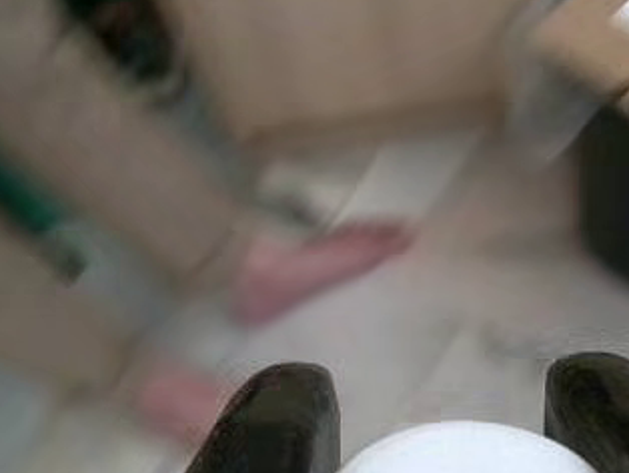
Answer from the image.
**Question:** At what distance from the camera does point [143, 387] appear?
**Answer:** ~84.2 cm

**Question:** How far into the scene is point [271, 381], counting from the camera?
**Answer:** ~8.4 cm

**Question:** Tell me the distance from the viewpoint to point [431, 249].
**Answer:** ~96.5 cm

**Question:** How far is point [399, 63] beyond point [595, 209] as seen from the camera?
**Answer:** ~14.1 cm

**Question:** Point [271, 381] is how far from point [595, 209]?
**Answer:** ~80.7 cm

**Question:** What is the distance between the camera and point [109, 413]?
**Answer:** ~93.5 cm

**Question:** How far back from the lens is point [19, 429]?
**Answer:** ~95.3 cm

